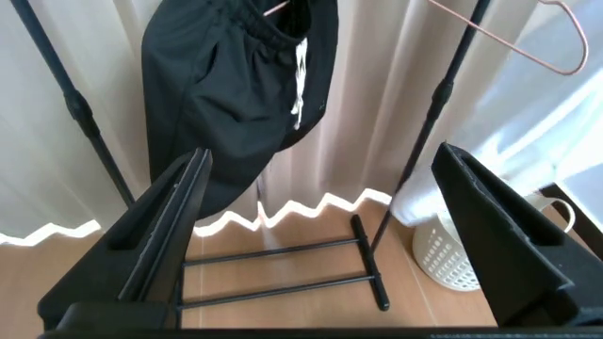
Can you tell me which is farther away, pixel 584,236 or pixel 479,305? pixel 584,236
In this picture, how far from the camera is pixel 384,280 (centimeters)? 124.3
Need the farther of pixel 23,64 and pixel 362,282 from the camera. pixel 362,282
